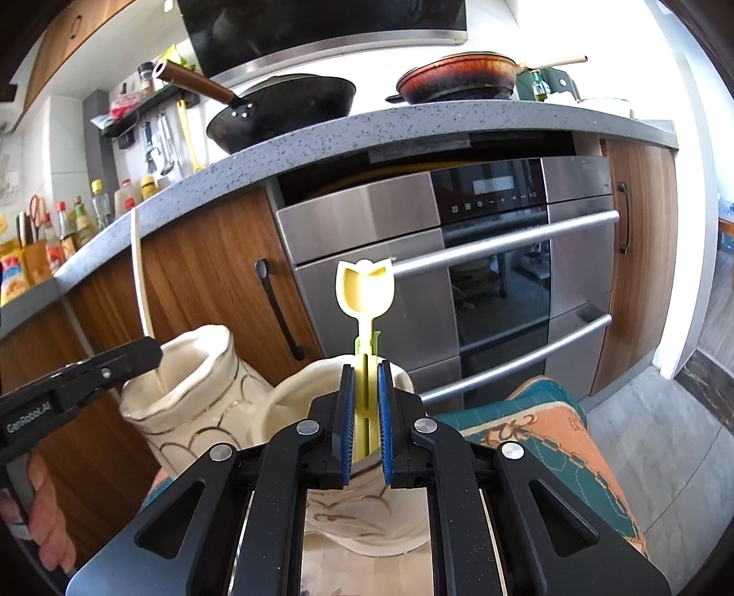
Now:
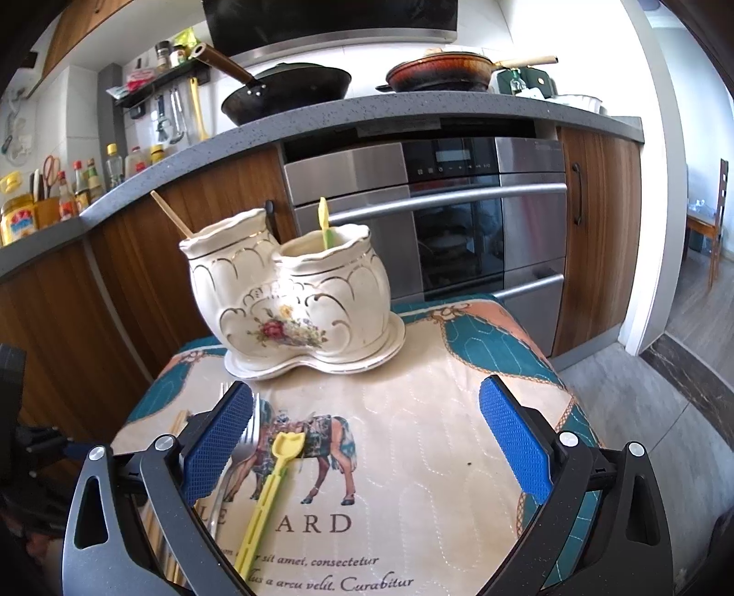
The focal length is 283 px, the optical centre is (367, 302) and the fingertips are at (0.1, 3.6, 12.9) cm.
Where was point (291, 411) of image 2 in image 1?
[311, 584]
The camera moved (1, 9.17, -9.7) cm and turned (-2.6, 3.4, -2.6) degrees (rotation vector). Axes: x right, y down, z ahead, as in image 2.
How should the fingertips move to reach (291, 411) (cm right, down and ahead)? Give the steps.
In image 1: (311, 584)
Lens distortion: too large to triangulate
Estimated depth ≈ 21.9 cm
Right of the camera ≈ -6.3 cm
Down from the camera ≈ 9.1 cm
From the fingertips = (right, down, depth) - fingertips = (-6.3, 9.1, 21.9) - (0.1, 3.6, 12.9) = (-6.4, 5.5, 9.0) cm
Between the fingers? no
